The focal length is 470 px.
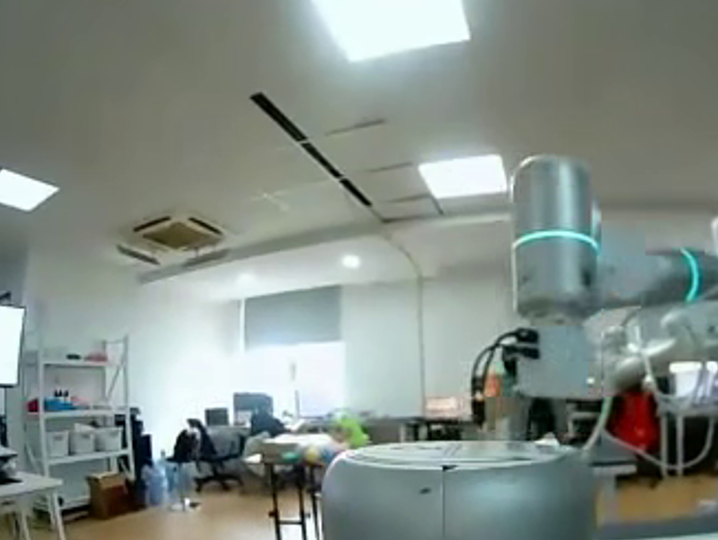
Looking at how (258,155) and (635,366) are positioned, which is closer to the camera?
(635,366)

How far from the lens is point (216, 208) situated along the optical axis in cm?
386.3

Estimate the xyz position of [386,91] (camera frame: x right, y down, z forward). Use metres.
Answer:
(0.105, -1.001, 2.479)

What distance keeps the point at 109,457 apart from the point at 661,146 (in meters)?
5.535

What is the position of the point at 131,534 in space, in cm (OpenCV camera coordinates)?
(-195.1, 188.7, 296.6)

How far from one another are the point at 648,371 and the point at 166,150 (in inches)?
117.59

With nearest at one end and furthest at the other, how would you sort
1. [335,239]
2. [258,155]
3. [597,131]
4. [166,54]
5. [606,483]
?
[606,483] → [166,54] → [597,131] → [258,155] → [335,239]

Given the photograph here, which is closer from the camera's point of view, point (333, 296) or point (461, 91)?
point (461, 91)

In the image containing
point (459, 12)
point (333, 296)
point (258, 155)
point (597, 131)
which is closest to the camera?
point (459, 12)

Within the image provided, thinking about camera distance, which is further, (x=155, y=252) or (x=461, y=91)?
(x=155, y=252)

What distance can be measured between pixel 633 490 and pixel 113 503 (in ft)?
15.631

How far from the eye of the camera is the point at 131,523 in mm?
3268

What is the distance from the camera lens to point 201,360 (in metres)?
5.642

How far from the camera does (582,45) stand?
1944mm

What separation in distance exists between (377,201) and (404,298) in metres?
1.515

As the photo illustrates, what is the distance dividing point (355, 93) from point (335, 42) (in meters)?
0.442

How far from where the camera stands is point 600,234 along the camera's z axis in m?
0.501

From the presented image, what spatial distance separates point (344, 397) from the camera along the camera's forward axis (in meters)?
5.026

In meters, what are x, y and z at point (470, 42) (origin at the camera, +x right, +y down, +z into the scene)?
(0.463, -1.139, 2.063)

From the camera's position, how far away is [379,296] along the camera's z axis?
17.137 ft

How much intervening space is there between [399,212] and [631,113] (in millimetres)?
2232

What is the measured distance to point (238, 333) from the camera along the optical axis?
6258mm

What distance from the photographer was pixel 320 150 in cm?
309.4
